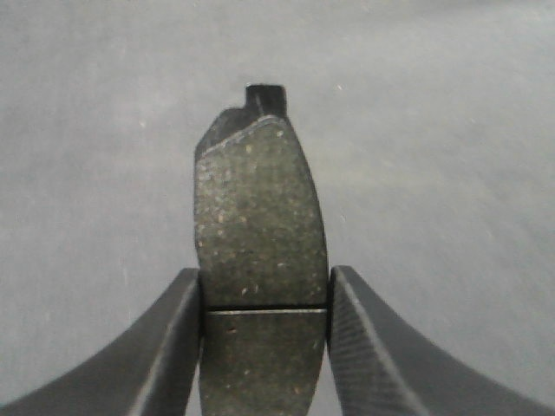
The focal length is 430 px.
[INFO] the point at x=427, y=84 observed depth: 59 cm
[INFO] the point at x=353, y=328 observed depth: 10 cm
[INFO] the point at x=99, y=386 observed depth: 7 cm
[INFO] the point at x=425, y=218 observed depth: 45 cm
